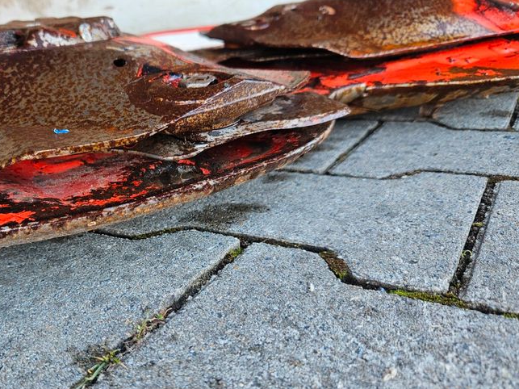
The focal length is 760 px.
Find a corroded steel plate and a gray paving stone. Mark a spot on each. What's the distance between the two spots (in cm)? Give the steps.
Corroded steel plate: pixel (40, 95), depth ≈ 34.3 cm
Gray paving stone: pixel (345, 221), depth ≈ 35.5 cm
Gap across the image ≈ 15.2 cm
Depth gap = 35.5 - 34.3 = 1.2 cm
Distance = sqrt(gap across the image^2 + depth gap^2) = sqrt(15.2^2 + 1.2^2) = 15.2 cm
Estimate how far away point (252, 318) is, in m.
0.289
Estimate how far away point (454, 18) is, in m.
0.489
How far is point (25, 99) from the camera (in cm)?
34.0
